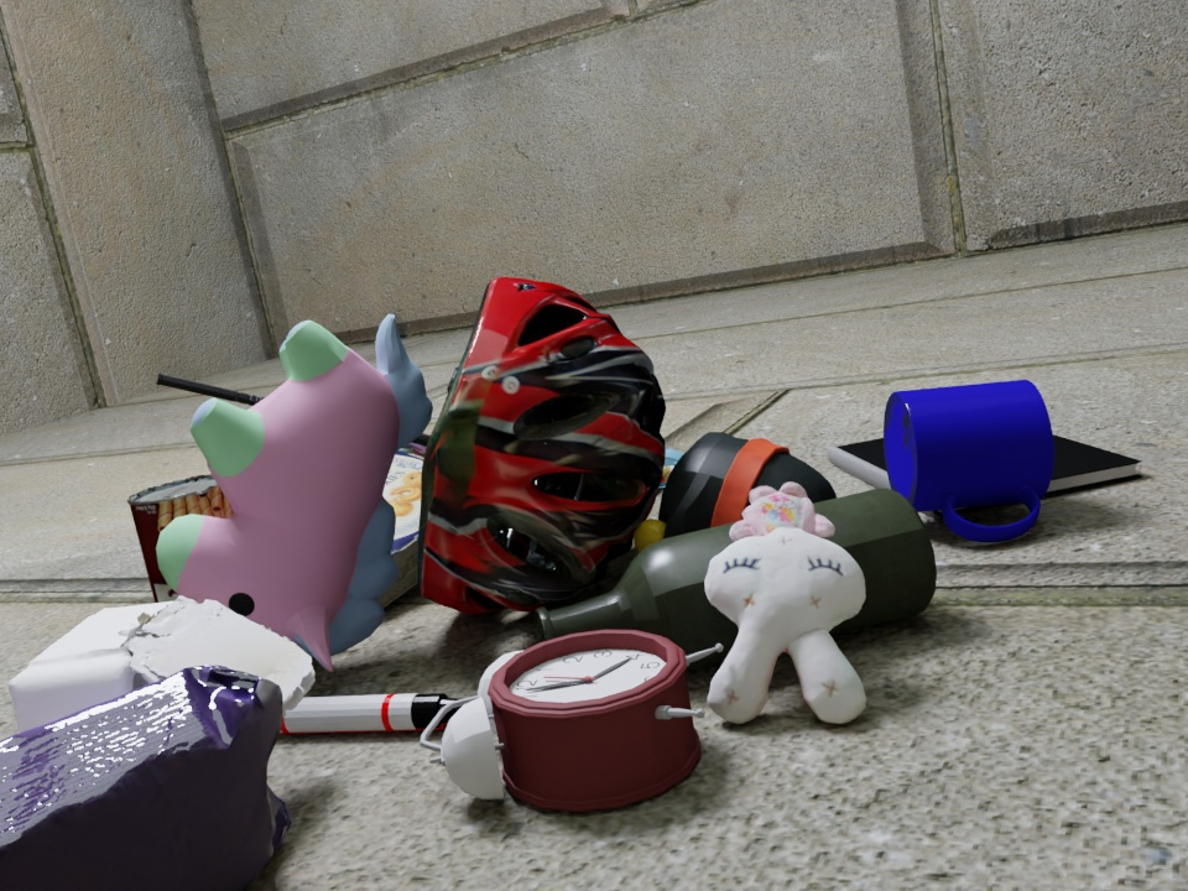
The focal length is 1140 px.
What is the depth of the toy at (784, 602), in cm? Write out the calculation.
Opposite edges: (752, 488), (751, 720)
Actual size ~ 11.2 cm
Size in the image = sqrt((752 - 751)**2 + (720 - 488)**2) = 232 px
Distance = focal length * actual size / size in the image = 1140 * 11.2 / 232 = 55.0 cm
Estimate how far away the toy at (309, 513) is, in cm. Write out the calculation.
Opposite edges: (387, 314), (295, 642)
Actual size ~ 21.0 cm
Size in the image = sqrt((387 - 295)**2 + (642 - 314)**2) = 341 px
Distance = focal length * actual size / size in the image = 1140 * 21.0 / 341 = 70.2 cm
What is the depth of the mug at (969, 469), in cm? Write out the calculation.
Opposite edges: (885, 458), (1055, 458)
Actual size ~ 10.9 cm
Size in the image = 1055 - 885 = 170 px
Distance = focal length * actual size / size in the image = 1140 * 10.9 / 170 = 73.1 cm
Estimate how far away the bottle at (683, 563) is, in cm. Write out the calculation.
Opposite edges: (541, 636), (931, 543)
Actual size ~ 21.3 cm
Size in the image = sqrt((931 - 541)**2 + (636 - 543)**2) = 401 px
Distance = focal length * actual size / size in the image = 1140 * 21.3 / 401 = 60.6 cm
